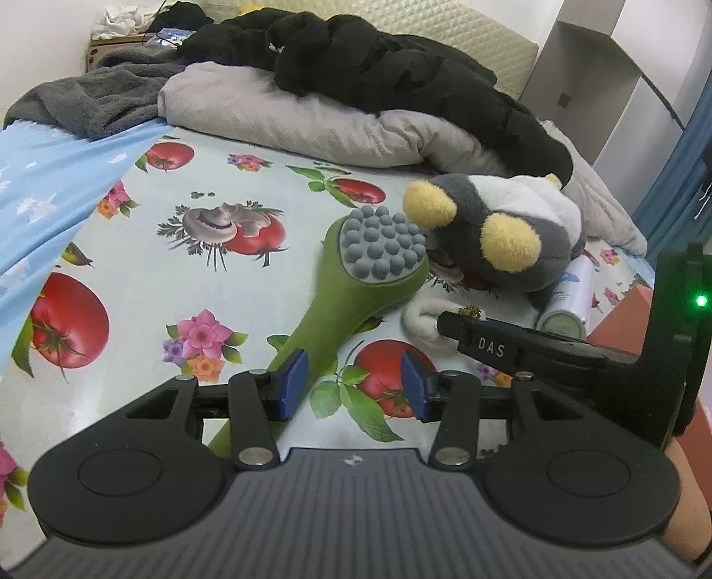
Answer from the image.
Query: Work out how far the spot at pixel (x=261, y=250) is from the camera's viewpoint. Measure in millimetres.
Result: around 297 millimetres
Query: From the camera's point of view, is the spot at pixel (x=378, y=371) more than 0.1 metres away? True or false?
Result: true
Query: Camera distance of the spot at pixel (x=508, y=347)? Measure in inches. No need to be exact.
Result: around 6 inches
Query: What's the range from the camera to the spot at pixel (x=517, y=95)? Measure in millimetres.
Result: around 1616 millimetres
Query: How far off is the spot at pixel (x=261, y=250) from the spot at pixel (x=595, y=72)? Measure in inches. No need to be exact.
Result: around 92 inches
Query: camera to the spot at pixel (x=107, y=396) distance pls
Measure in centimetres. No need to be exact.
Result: around 16 centimetres
